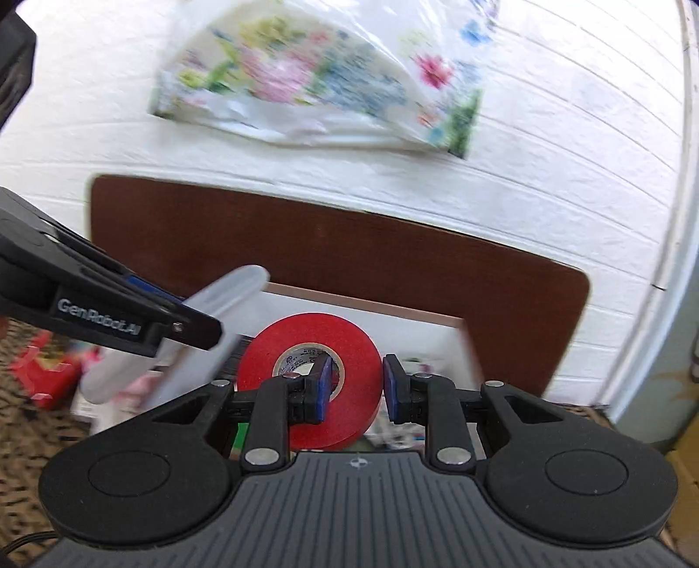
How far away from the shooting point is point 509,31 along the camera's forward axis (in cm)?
33.3

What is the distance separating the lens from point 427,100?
0.324 m

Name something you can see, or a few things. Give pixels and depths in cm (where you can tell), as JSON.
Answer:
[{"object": "red box", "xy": [39, 376]}, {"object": "red tape roll", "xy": [306, 350], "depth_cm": 14.9}]

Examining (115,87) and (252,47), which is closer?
(252,47)

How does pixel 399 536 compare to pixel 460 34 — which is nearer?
pixel 399 536

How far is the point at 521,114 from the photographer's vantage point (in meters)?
0.380

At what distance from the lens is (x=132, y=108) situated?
385mm

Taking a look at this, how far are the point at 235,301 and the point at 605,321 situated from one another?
2.024 ft

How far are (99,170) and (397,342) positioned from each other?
593 millimetres

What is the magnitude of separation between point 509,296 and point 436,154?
222 millimetres

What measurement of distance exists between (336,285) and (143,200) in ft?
1.109

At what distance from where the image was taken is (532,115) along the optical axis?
37.8cm

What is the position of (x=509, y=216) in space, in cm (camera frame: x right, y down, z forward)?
(21.9, -10.1, 43.3)

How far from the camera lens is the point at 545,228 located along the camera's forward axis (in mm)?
435

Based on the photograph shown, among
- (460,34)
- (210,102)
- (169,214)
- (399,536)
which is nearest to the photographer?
(399,536)

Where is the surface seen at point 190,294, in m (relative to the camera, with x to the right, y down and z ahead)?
(-0.267, 0.013, 0.468)

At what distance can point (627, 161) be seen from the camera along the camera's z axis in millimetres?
384

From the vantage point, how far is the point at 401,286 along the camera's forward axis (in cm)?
43.6
